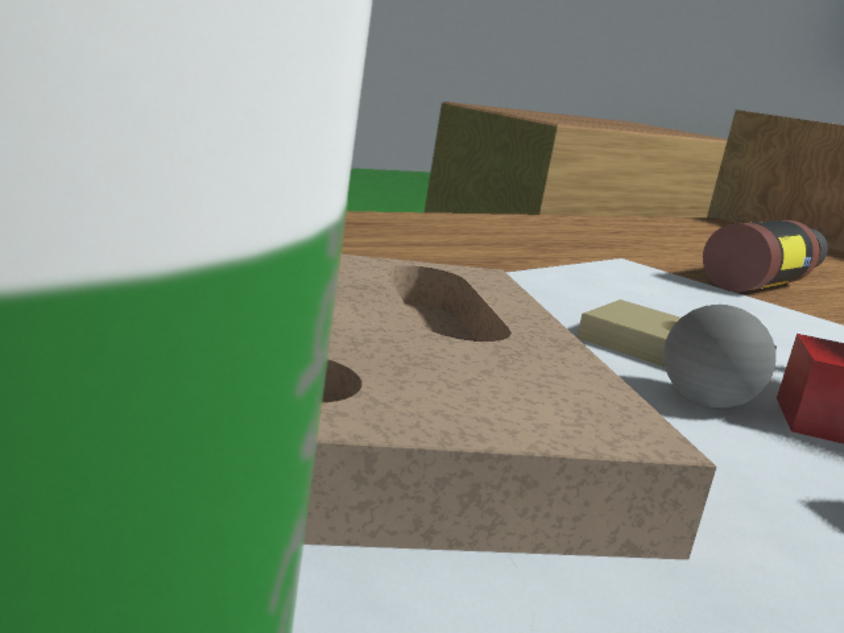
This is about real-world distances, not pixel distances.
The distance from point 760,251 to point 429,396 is 367 mm.
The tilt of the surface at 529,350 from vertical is 90°.
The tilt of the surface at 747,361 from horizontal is 75°.
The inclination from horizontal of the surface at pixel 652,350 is 90°.
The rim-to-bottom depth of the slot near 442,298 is 17 mm.
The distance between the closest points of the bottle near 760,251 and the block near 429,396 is 222 mm.
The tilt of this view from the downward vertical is 73°.
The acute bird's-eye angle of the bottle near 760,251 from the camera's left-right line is 45°.
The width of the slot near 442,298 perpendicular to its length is 34 mm.
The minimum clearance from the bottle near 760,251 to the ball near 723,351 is 199 mm.
